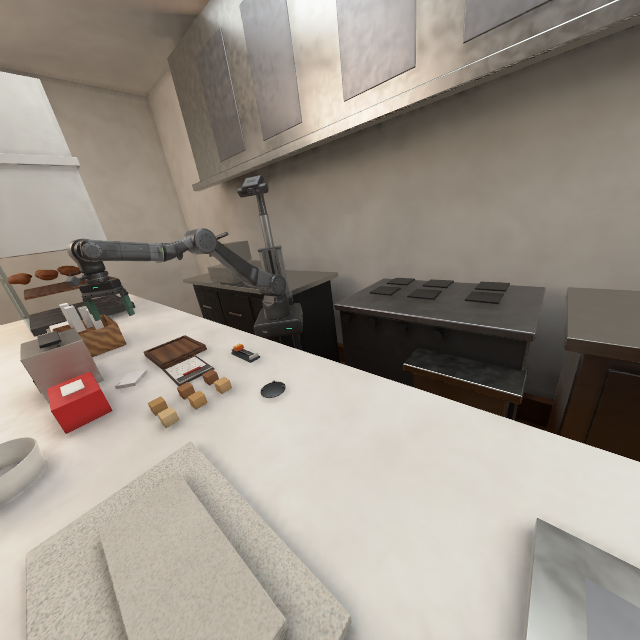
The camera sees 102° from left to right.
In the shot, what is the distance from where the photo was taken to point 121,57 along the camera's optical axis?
2.63 meters

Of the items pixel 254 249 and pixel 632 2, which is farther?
pixel 254 249

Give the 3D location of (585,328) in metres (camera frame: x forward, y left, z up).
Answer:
(0.896, -0.929, -0.030)

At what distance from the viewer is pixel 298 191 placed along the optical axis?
233.3cm

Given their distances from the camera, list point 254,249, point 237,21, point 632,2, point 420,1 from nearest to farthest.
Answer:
point 632,2 < point 420,1 < point 237,21 < point 254,249

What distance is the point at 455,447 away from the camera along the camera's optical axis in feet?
1.86

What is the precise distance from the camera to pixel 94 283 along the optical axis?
849mm

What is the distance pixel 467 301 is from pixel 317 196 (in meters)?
1.55

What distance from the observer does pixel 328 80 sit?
157.2cm

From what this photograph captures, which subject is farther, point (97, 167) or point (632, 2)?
point (97, 167)

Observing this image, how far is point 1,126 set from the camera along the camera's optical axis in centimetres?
146.4

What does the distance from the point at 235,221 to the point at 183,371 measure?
257.1 centimetres

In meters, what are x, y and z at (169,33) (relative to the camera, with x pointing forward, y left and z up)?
(2.409, 1.415, 2.694)

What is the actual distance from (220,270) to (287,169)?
1.11 meters

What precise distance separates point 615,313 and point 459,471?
100.3cm

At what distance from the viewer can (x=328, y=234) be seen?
2287 millimetres

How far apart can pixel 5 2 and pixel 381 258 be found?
11.138 feet

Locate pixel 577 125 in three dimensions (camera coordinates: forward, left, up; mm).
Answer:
(1161, -1167, 881)

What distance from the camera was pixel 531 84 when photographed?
1.21 m

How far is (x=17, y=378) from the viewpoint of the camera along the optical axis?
1190 millimetres

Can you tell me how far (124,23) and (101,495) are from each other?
11.862 feet

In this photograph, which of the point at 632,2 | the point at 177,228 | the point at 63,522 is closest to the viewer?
the point at 63,522

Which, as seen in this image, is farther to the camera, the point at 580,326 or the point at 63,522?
the point at 580,326
